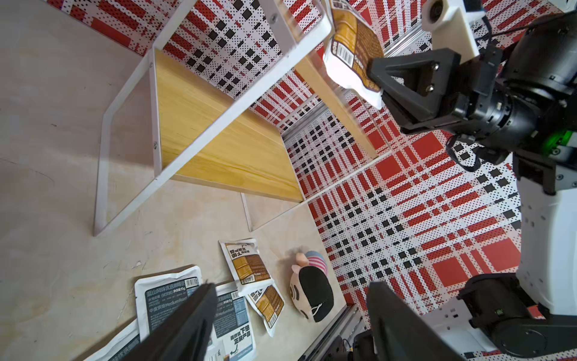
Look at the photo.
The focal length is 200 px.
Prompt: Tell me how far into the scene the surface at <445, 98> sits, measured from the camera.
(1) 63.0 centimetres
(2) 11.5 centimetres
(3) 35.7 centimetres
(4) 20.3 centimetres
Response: (4) 20.3 centimetres

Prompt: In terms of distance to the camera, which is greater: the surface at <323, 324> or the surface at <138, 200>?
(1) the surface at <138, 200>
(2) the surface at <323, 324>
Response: (2) the surface at <323, 324>

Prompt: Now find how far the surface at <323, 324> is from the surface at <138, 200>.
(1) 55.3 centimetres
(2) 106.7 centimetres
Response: (1) 55.3 centimetres

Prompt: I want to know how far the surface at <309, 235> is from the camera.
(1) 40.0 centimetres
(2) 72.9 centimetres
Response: (2) 72.9 centimetres

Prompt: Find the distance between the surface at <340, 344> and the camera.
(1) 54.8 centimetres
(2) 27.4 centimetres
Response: (1) 54.8 centimetres

